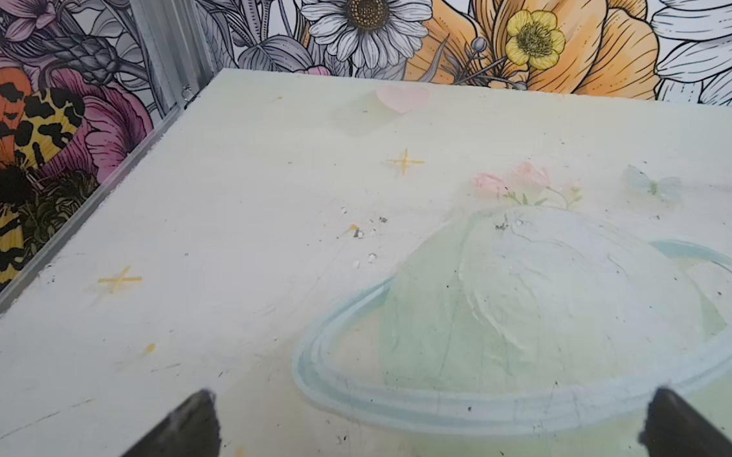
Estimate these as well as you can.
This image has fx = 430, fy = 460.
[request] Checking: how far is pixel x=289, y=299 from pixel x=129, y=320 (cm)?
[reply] Close to 8.6 cm.
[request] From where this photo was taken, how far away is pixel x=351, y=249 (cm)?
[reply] The camera is 29.8 cm from pixel x=351, y=249.
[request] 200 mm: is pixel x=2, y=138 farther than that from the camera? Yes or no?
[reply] Yes.
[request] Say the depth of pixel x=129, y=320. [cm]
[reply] 27.7 cm or so.
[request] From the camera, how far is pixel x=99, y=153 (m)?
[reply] It's roughly 0.414 m from the lens.
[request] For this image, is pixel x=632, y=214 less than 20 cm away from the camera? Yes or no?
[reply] No.
